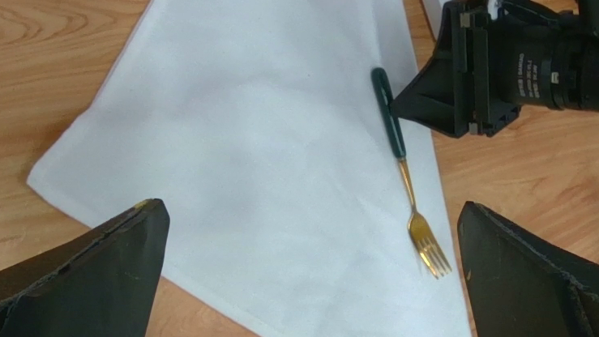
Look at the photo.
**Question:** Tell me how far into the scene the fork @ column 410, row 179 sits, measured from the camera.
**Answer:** About 478 millimeters

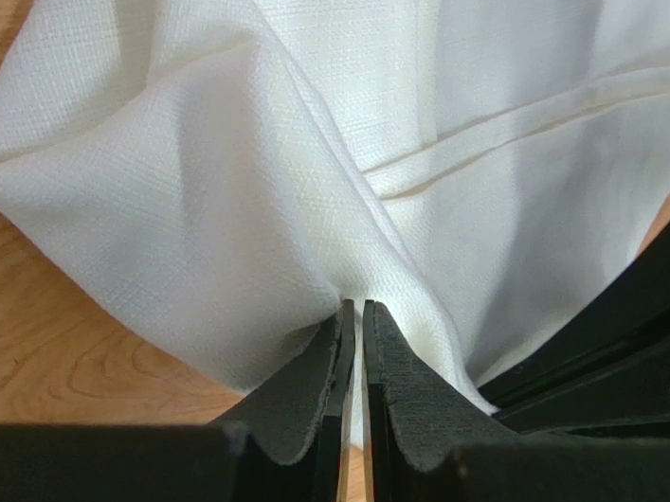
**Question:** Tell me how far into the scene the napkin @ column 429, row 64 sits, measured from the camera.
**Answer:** About 169 millimeters

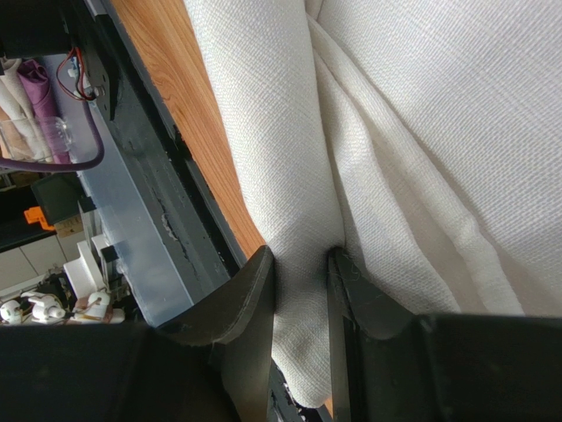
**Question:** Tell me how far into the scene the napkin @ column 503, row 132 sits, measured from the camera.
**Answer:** About 85 millimeters

